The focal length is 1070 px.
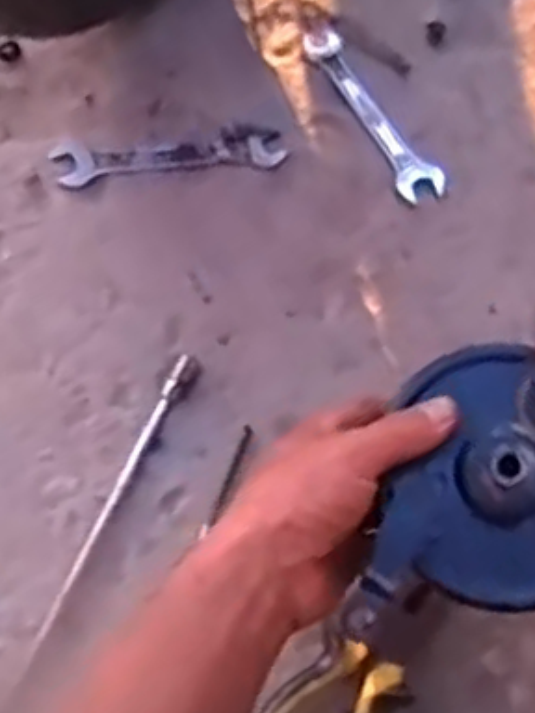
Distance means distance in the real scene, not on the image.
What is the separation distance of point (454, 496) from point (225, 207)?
0.972 ft

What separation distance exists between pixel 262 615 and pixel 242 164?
1.203 feet

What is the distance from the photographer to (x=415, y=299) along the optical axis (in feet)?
2.340

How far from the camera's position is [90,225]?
2.385 feet

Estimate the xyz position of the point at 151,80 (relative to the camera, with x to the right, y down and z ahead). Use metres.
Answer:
(-0.083, -0.198, 0.761)

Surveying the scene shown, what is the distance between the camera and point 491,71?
76.5 cm

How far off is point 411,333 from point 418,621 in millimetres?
183

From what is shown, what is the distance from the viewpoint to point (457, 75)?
76.5 cm

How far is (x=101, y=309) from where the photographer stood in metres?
0.707

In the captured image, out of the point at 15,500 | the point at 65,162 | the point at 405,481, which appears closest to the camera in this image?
the point at 405,481

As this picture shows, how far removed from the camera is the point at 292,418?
2.238ft

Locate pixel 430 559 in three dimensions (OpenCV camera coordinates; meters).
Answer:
(0.077, 0.096, 0.512)

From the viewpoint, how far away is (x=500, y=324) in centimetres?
70.4

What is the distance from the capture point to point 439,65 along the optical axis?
76.9cm

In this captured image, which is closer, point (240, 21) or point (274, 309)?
point (274, 309)

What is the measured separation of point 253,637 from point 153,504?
22.2cm

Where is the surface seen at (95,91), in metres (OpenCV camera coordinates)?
(-0.123, -0.189, 0.760)

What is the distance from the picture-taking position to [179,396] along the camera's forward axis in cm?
68.4

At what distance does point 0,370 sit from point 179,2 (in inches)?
11.83

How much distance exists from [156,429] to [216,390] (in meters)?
0.045

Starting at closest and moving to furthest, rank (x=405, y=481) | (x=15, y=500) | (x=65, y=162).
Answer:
(x=405, y=481), (x=15, y=500), (x=65, y=162)

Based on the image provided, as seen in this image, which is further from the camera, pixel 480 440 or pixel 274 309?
pixel 274 309
